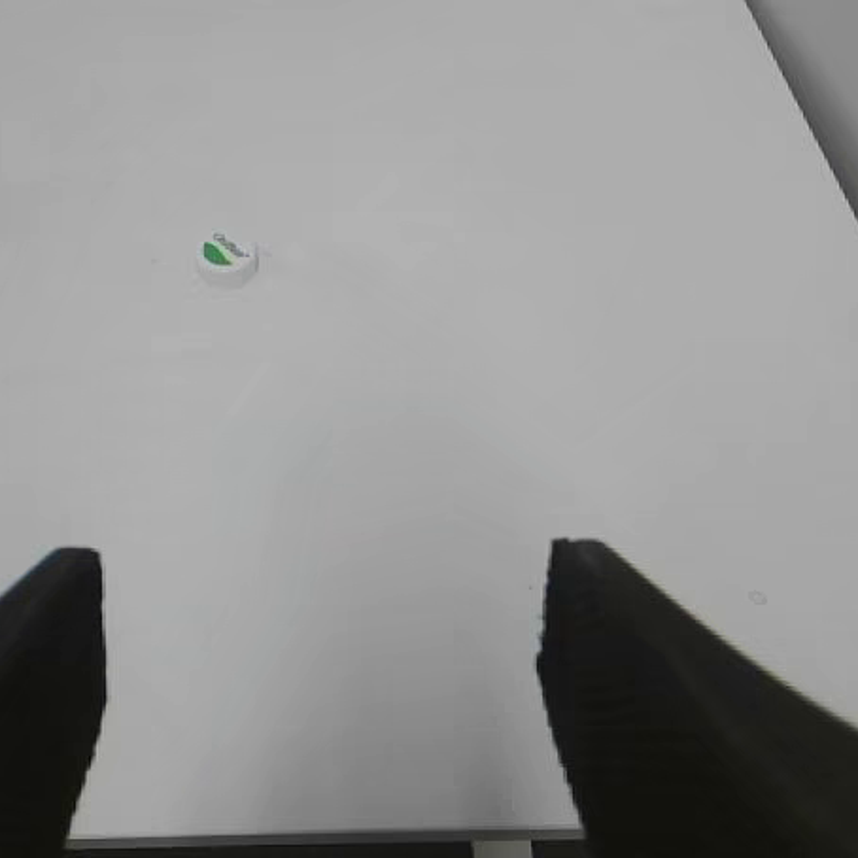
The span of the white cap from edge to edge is 3.0 cm.
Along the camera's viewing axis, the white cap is 46.5 cm out.
